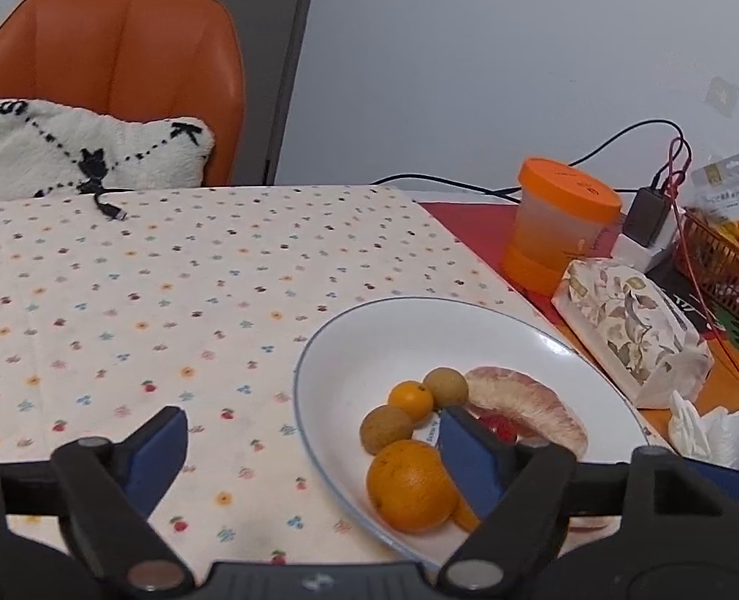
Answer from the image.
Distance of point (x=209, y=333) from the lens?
0.322 metres.
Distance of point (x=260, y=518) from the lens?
0.229 metres.
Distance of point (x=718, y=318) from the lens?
0.591 metres.
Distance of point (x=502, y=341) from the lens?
0.349 metres.
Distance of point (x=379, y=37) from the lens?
1.343 metres.
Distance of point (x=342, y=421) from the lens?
0.273 metres.
